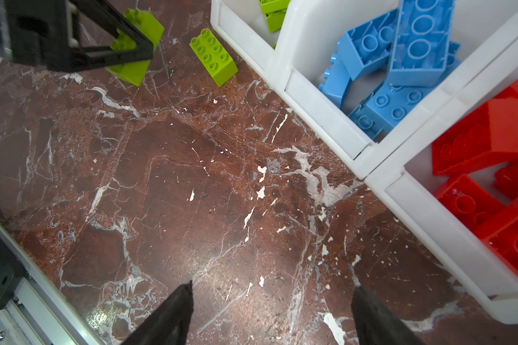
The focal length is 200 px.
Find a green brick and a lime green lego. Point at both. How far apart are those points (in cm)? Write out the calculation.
Green brick: pixel (275, 17), depth ≈ 23.1 cm
Lime green lego: pixel (216, 60), depth ≈ 24.2 cm
Offset in the image plane ≈ 8.2 cm
Depth offset = 24.2 - 23.1 = 1.1 cm
Total distance = √(offset in the image plane² + depth offset²) = √(8.2² + 1.1²) = 8.3 cm
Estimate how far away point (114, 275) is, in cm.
23.7
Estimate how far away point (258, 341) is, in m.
0.187
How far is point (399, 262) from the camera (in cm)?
17.4
